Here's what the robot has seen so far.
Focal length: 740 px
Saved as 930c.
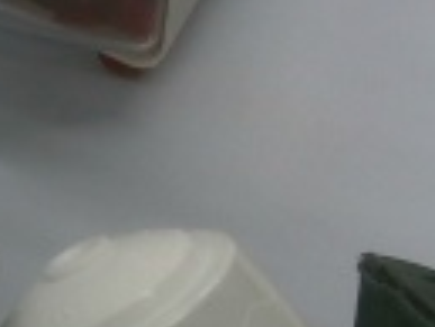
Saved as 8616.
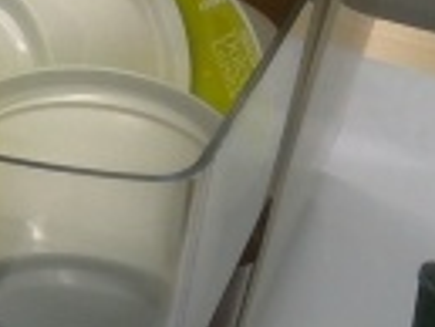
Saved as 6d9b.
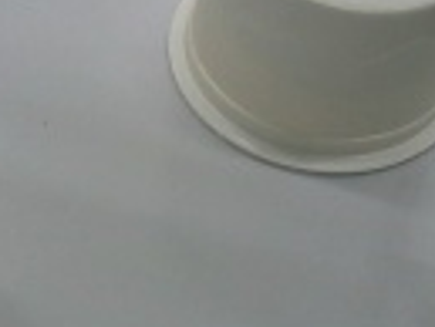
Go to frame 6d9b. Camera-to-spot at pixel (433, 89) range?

12.7 cm

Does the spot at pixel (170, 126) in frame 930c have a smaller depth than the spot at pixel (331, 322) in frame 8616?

yes

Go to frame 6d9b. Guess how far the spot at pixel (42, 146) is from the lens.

12.5 cm

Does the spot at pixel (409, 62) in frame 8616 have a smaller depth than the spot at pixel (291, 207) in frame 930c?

no

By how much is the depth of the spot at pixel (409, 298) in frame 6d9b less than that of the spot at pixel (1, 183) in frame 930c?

7.0 cm

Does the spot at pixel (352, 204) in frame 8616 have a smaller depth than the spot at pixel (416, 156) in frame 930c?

no

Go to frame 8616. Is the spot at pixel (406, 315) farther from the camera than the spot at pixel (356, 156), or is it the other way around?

the spot at pixel (356, 156)

